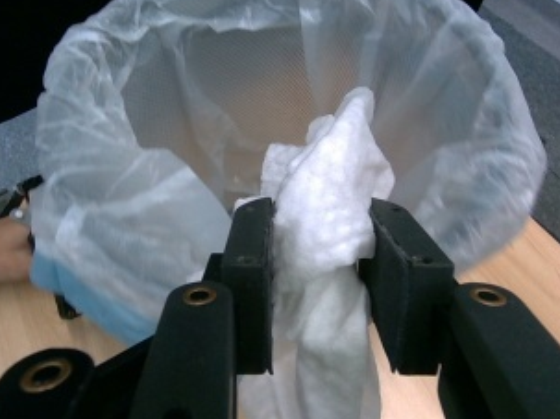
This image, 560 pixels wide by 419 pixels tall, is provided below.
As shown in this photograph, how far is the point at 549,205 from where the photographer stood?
1142mm

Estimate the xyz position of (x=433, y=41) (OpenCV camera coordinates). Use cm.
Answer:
(9.0, -9.8, 23.3)

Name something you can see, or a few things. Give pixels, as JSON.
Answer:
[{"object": "crumpled white tissue", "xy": [326, 209]}]

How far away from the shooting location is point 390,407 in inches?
14.52

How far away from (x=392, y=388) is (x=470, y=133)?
27.3 cm

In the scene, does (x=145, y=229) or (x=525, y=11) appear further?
(x=525, y=11)

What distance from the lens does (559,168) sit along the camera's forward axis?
119.8 centimetres

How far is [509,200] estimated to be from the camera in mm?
160

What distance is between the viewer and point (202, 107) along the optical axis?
1.031 feet

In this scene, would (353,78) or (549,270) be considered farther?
(549,270)

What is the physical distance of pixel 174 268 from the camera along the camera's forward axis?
162 mm

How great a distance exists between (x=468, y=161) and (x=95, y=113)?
0.612ft

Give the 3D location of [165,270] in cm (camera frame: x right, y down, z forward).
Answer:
(-4.6, 2.4, 16.1)

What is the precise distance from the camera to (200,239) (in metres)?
0.188

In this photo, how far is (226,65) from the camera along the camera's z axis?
11.83 inches

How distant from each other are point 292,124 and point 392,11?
0.144 meters

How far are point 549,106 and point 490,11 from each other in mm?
498

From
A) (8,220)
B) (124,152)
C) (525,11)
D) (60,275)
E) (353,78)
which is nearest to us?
(60,275)
